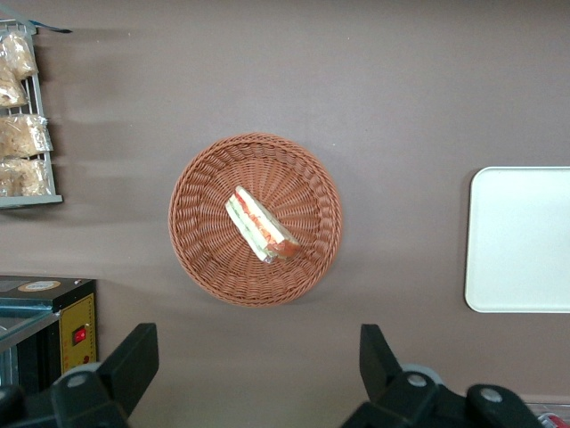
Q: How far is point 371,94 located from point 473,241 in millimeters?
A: Approx. 320 millimeters.
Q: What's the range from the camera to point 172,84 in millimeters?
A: Approx. 615 millimeters.
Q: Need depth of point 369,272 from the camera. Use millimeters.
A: Approx. 637 millimeters.
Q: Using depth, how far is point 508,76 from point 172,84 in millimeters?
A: Approx. 588 millimeters.
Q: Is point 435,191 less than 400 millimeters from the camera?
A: No.
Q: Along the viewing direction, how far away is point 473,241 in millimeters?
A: Approx. 623 millimeters.
